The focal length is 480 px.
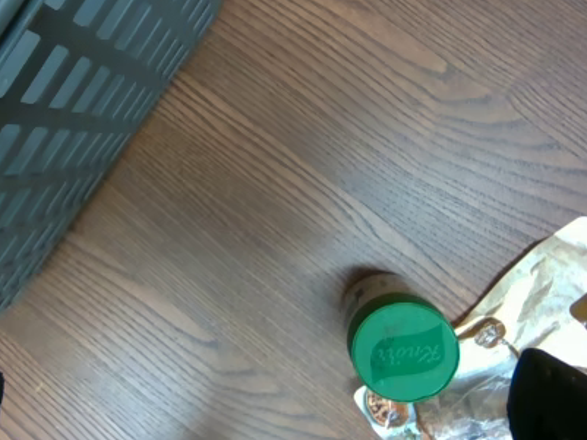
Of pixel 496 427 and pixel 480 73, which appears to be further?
pixel 480 73

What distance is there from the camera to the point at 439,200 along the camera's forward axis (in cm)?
38.5

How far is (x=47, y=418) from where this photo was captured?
1.342 feet

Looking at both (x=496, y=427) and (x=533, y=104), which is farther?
(x=533, y=104)

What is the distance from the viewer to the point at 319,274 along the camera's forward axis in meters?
0.391

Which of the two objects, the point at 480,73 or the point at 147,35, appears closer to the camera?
the point at 147,35

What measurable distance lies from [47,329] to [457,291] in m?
0.348

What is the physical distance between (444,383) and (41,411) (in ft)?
1.128

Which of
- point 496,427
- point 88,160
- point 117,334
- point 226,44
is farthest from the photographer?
point 117,334

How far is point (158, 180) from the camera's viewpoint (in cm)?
38.6

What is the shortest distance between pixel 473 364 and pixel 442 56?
0.784 ft

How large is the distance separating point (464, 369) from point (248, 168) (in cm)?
23.2

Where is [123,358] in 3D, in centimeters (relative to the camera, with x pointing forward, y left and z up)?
(40.2, 14.9, -12.2)

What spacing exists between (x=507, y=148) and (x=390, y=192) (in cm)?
9.2

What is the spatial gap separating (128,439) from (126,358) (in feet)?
0.244

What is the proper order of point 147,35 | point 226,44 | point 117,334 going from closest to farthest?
1. point 147,35
2. point 226,44
3. point 117,334

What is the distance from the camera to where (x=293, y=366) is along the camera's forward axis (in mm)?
399

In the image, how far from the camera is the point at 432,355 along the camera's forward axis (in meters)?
0.309

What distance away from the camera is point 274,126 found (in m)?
0.381

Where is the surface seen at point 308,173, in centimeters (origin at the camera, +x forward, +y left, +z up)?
(38.4, -1.0, 3.7)

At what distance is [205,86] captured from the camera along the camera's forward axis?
0.378 m

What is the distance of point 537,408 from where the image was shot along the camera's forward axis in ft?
0.257

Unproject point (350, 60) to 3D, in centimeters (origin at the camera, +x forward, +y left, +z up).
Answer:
(37.5, -4.3, 12.4)
